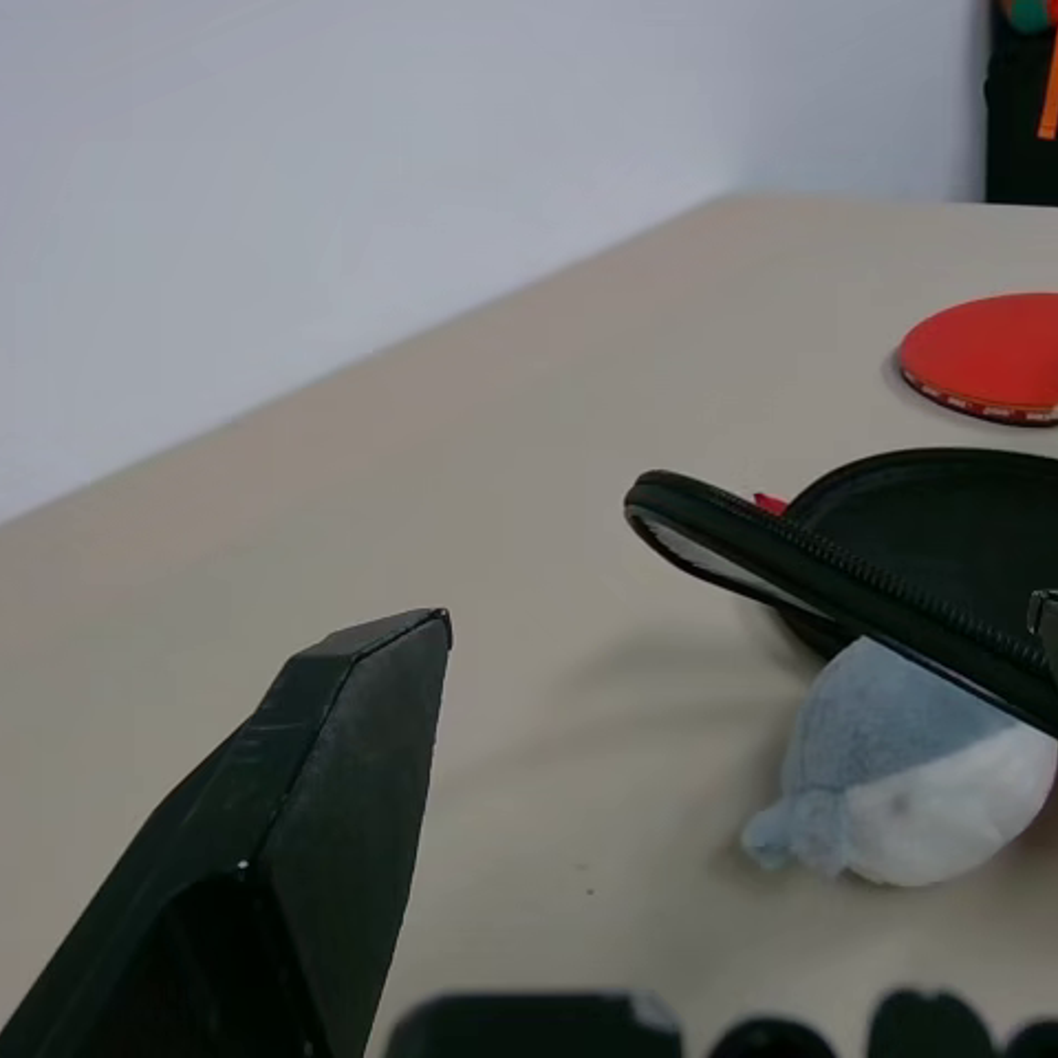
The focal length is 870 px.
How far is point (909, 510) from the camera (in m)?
0.36
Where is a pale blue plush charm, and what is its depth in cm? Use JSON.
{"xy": [911, 781], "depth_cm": 20.1}
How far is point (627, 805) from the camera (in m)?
0.26
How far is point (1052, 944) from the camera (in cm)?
21.0
